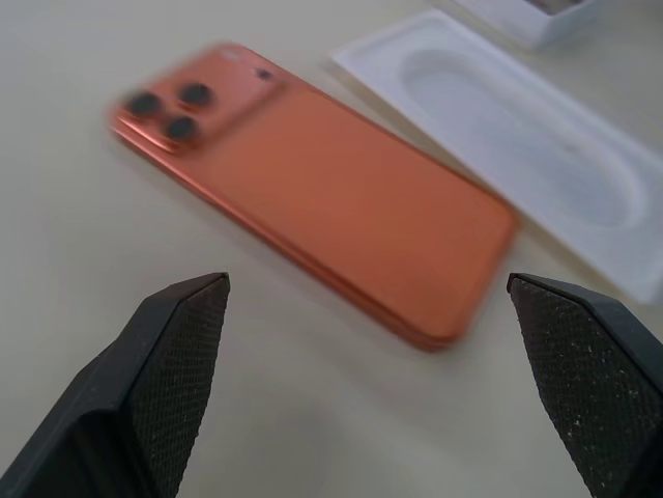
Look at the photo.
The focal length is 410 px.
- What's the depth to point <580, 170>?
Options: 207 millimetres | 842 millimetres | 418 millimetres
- 207 millimetres
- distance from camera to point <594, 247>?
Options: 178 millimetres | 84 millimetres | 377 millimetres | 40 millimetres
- 178 millimetres
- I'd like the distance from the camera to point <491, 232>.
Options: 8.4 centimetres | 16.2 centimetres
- 16.2 centimetres
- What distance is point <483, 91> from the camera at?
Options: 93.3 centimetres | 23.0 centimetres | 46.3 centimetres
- 23.0 centimetres
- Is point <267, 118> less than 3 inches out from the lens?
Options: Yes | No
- No
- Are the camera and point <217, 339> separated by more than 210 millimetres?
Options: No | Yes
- No
